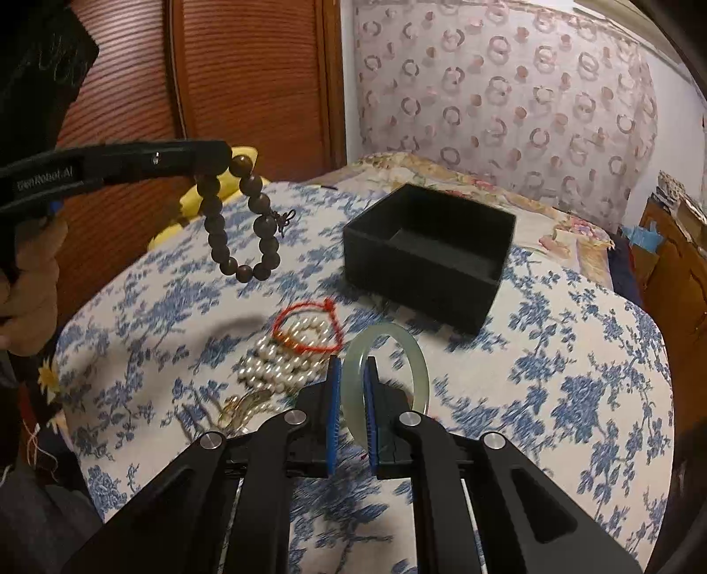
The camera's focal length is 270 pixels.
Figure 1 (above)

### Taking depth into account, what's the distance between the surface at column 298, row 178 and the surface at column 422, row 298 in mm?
1152

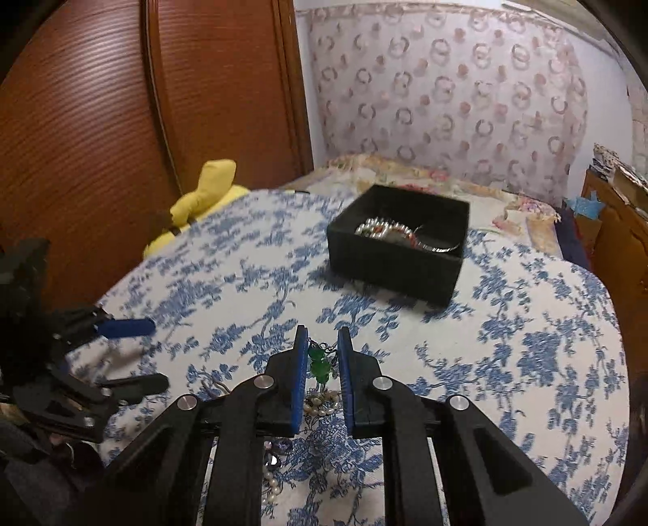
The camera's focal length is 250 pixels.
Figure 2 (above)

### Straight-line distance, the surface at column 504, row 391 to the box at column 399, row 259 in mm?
147

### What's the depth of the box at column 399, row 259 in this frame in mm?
210

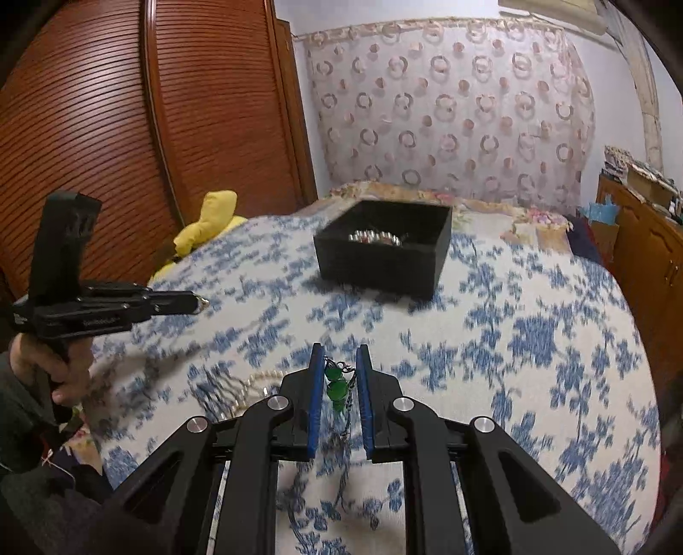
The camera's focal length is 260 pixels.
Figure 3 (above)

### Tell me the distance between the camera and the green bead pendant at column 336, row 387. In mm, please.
127

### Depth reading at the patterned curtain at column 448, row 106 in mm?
1488

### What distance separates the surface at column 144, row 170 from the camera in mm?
657

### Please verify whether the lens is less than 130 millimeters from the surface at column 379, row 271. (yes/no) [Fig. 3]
no

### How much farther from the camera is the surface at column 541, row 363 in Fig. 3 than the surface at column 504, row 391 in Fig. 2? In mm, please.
23

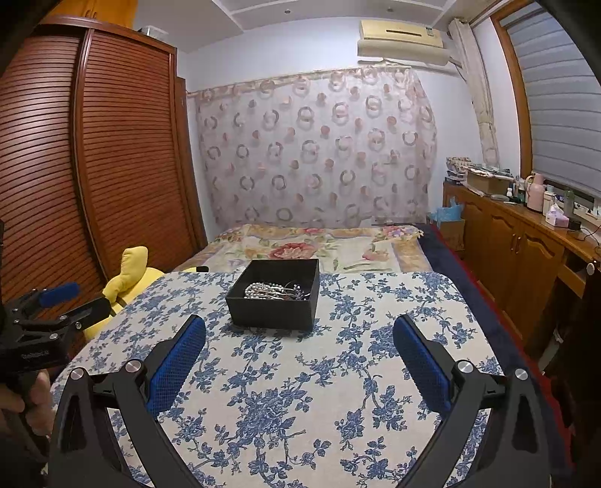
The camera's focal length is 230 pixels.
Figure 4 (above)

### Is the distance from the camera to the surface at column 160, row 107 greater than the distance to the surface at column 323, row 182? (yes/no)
no

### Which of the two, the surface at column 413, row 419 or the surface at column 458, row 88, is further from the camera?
surface at column 458, row 88

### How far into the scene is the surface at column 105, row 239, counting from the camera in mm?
724

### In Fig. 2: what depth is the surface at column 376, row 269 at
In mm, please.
233

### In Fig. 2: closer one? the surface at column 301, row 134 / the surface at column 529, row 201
surface at column 529, row 201

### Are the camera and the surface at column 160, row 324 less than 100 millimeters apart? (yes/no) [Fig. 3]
no

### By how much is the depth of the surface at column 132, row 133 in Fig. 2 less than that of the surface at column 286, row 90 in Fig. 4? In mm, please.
1219

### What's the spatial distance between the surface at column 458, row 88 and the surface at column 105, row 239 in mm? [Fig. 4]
2952

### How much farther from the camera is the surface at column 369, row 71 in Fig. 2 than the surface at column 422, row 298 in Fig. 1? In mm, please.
1300

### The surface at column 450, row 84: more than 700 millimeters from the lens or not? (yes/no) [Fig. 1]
yes

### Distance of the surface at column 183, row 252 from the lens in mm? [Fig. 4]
1317

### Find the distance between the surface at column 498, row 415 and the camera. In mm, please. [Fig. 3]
143

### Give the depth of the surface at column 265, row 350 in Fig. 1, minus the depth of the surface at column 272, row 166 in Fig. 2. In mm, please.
-983

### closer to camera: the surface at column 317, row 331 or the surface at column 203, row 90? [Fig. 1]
surface at column 317, row 331

